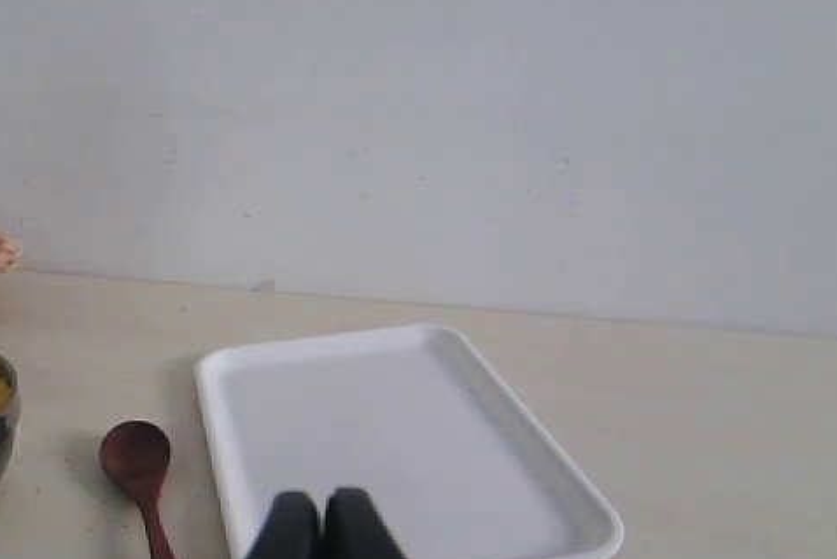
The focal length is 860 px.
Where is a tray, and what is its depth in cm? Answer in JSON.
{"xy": [398, 414], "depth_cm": 56.0}
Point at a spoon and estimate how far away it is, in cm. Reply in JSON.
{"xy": [133, 452], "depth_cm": 50.1}
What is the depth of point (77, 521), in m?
0.465
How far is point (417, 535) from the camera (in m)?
0.453
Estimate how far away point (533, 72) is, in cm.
60.9
